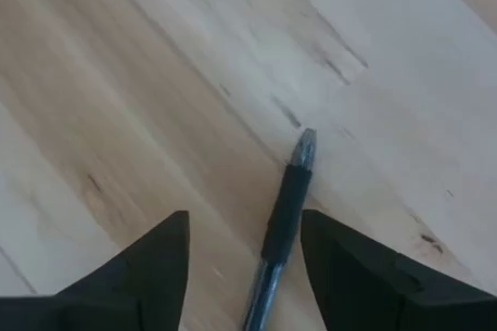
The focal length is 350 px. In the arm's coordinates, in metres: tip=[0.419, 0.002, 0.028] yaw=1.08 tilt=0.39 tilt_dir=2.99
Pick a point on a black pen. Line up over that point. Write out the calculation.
Black pen: at (281, 223)
Where the gripper would land: (250, 207)
Offset right in the image ≈ 0.013 m
Offset up in the image ≈ -0.005 m
Image right, in the arm's axes = (cos(yaw), sin(yaw)) = (cos(1.08), sin(1.08)) = (0.471, 0.882)
Image up, in the arm's axes = (-sin(yaw), cos(yaw)) = (-0.882, 0.471)
Move = offset right · image right + offset up · image up = 0.013 · (0.471, 0.882) + (-0.005) · (-0.882, 0.471) = (0.011, 0.009) m
Target = tip + move = (0.419, 0.002) + (0.011, 0.009) = (0.430, 0.011) m
Distance to move = √(0.011² + 0.009²) = 0.014 m
Lined up before moving (within 0.02 m)? 0.014 < 0.02, so yes
